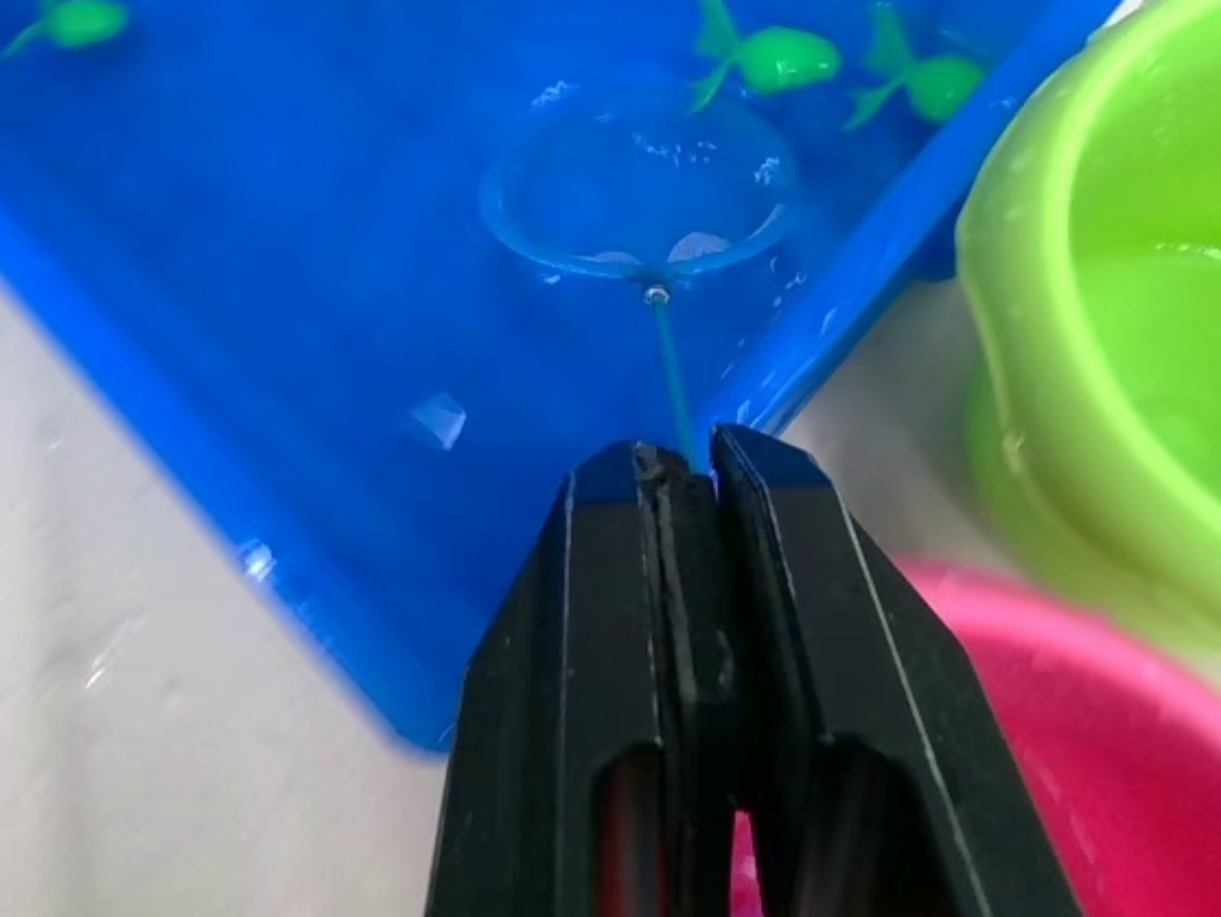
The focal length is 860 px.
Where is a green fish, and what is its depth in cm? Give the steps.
Position in the image: (777, 57)
Edges: (696, 50), (838, 55)
Size in pixels = √((838 - 696)² + (55 - 50)²) = 142 px
Physical size ≈ 3.6 cm
Distance from the camera = focal length · physical size / size in pixels = 860 · 3.6 / 142 = 21.8 cm
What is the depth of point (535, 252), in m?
0.205
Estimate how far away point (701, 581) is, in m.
0.070
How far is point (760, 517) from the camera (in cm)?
7.0
